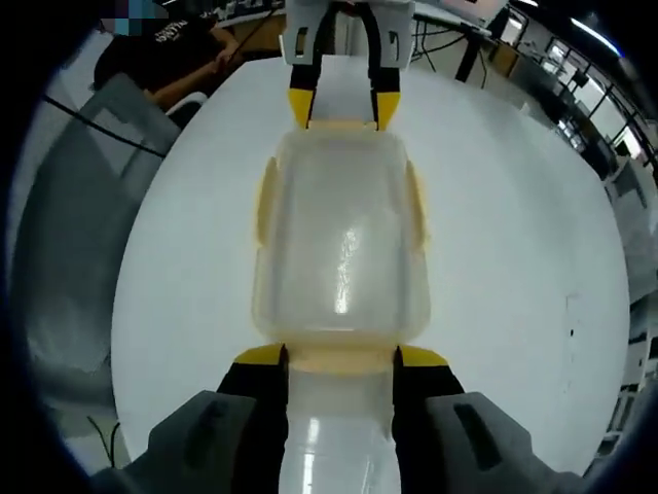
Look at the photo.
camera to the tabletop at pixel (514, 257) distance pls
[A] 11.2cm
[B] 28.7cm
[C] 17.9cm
C
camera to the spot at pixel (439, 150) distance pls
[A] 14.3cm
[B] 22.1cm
B
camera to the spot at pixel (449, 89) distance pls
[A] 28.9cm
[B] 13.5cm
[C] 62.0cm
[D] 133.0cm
A
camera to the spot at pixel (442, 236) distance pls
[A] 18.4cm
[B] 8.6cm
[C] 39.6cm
A
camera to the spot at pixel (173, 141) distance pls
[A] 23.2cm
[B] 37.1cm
A
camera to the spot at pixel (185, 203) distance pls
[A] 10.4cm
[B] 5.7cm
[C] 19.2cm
C
